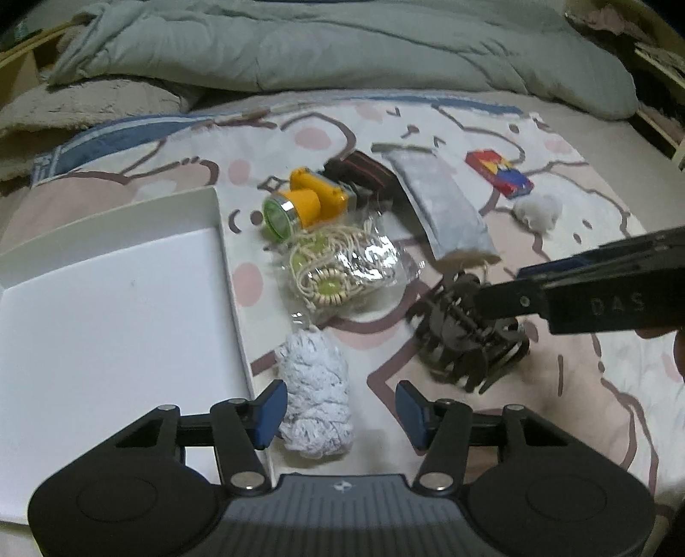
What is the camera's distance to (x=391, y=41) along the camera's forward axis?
19.30 inches

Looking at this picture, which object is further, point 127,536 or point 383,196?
point 383,196

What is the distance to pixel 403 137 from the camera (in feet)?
1.280

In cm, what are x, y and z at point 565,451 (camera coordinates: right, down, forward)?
(5.6, 3.5, 6.1)

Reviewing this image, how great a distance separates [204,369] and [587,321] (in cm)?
23.5

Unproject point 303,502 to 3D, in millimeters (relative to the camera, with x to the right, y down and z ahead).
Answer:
(-8, 37, 55)

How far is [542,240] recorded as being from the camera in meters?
0.313

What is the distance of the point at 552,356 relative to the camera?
23.7cm

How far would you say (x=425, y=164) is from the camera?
298 mm

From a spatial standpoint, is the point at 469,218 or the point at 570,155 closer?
the point at 469,218

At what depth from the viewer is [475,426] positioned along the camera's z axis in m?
0.092

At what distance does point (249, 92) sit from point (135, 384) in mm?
595

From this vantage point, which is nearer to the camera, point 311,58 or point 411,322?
point 411,322

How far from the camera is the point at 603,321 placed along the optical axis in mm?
84

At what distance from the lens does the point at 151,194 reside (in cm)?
32.4

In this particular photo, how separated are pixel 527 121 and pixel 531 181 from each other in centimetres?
22.2

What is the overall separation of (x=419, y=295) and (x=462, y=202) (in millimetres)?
113
